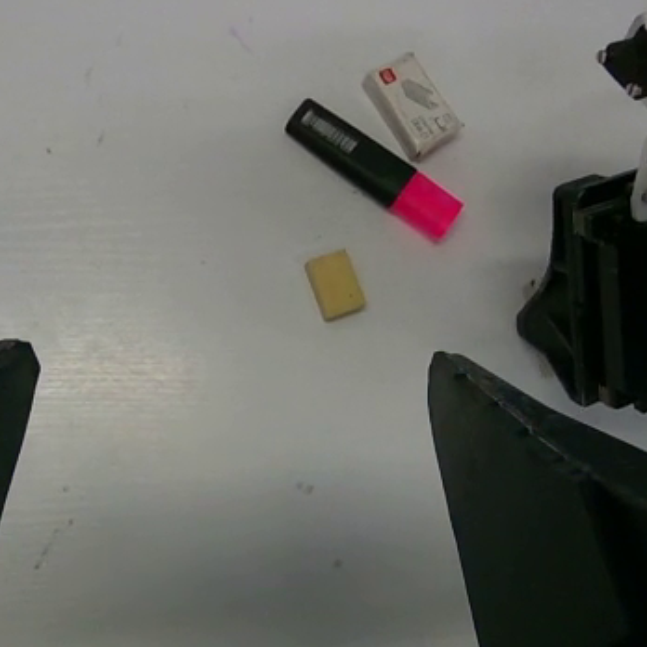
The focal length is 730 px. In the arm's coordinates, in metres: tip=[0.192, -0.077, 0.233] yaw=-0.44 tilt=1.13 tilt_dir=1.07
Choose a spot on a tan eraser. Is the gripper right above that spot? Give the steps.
Tan eraser: at (333, 276)
Going straight down, the gripper lands at: (185, 423)
Gap right in the picture: about 0.074 m
Gap up in the picture: about 0.076 m
Picture right, in the arm's axes = (cos(yaw), sin(yaw)) = (cos(-0.44), sin(-0.44)) = (0.905, -0.426)
Picture up, in the arm's axes = (-sin(yaw), cos(yaw)) = (0.426, 0.905)
Move = gap right * picture right + gap up * picture up = 0.074 * (0.905, -0.426) + 0.076 * (0.426, 0.905) = (0.099, 0.037) m
Target = tip + move = (0.192, -0.077) + (0.099, 0.037) = (0.291, -0.040) m
Distance to move = sqrt(0.099^2 + 0.037^2) = 0.106 m
Lined up (within 0.02 m)? 0.106 >= 0.02, so no
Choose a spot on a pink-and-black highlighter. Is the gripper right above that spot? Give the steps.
Pink-and-black highlighter: at (411, 196)
Going straight down, the gripper lands at: (185, 423)
Gap right in the picture: about 0.115 m
Gap up in the picture: about 0.119 m
Picture right, in the arm's axes = (cos(yaw), sin(yaw)) = (cos(-0.44), sin(-0.44)) = (0.905, -0.426)
Picture up, in the arm's axes = (-sin(yaw), cos(yaw)) = (0.426, 0.905)
Move = gap right * picture right + gap up * picture up = 0.115 * (0.905, -0.426) + 0.119 * (0.426, 0.905) = (0.155, 0.059) m
Target = tip + move = (0.192, -0.077) + (0.155, 0.059) = (0.347, -0.018) m
Distance to move = sqrt(0.155^2 + 0.059^2) = 0.166 m
Lined up (within 0.02 m)? 0.166 >= 0.02, so no
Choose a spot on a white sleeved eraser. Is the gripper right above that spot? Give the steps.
White sleeved eraser: at (398, 88)
Going straight down, the gripper lands at: (185, 423)
Gap right in the picture: about 0.110 m
Gap up in the picture: about 0.182 m
Picture right, in the arm's axes = (cos(yaw), sin(yaw)) = (cos(-0.44), sin(-0.44)) = (0.905, -0.426)
Picture up, in the arm's axes = (-sin(yaw), cos(yaw)) = (0.426, 0.905)
Move = gap right * picture right + gap up * picture up = 0.110 * (0.905, -0.426) + 0.182 * (0.426, 0.905) = (0.177, 0.118) m
Target = tip + move = (0.192, -0.077) + (0.177, 0.118) = (0.369, 0.041) m
Distance to move = sqrt(0.177^2 + 0.118^2) = 0.213 m
Lined up (within 0.02 m)? 0.213 >= 0.02, so no
